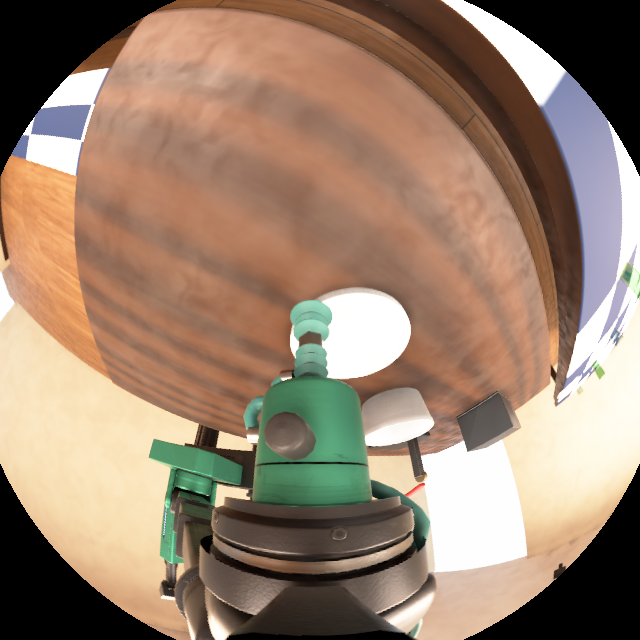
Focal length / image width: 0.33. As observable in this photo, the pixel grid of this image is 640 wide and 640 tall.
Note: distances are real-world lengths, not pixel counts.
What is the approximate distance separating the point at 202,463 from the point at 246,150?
0.78 metres

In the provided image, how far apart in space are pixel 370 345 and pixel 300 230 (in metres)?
0.12

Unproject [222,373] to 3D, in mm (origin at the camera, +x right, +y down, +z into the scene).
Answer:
(-121, 67, 238)

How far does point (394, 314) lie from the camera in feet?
0.57

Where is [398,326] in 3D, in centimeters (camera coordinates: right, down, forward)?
(7.1, 0.6, 18.3)

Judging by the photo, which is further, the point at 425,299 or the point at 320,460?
the point at 425,299

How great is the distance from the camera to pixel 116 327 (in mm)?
184

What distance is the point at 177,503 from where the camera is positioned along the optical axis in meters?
0.26

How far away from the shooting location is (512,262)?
0.466ft

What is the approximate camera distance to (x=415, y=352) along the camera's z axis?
22.0 centimetres

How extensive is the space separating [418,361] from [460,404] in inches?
9.51

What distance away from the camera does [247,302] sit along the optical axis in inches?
6.69

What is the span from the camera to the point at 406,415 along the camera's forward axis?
0.756 ft

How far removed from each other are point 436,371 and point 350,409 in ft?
0.79

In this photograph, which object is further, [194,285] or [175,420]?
[175,420]

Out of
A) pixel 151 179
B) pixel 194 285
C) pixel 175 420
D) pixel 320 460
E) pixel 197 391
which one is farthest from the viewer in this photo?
pixel 175 420

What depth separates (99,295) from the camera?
151 mm

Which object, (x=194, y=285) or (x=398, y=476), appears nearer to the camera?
(x=194, y=285)

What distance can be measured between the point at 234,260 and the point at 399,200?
0.12m

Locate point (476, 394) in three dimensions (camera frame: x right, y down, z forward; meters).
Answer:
(0.314, 0.150, 0.325)

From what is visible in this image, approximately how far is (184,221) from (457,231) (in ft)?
0.67

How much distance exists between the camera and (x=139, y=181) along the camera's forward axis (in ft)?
0.30

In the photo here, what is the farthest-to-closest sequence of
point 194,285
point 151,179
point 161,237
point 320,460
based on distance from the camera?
point 194,285, point 161,237, point 151,179, point 320,460
